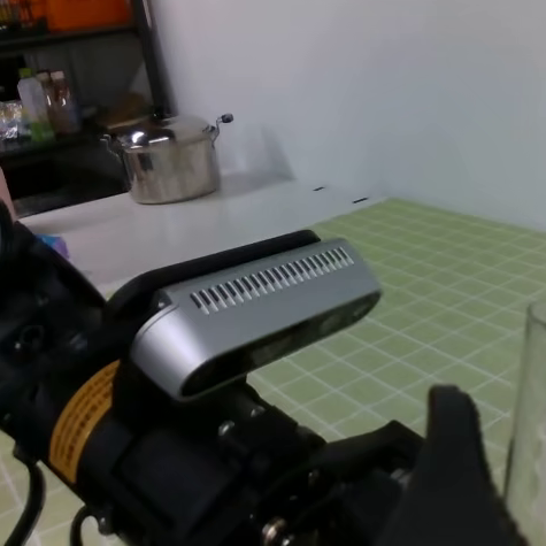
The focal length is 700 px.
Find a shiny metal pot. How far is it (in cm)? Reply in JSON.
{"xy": [168, 155], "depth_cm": 147.0}
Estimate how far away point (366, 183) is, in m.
1.322
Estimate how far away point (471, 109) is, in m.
1.040
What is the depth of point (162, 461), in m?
0.238
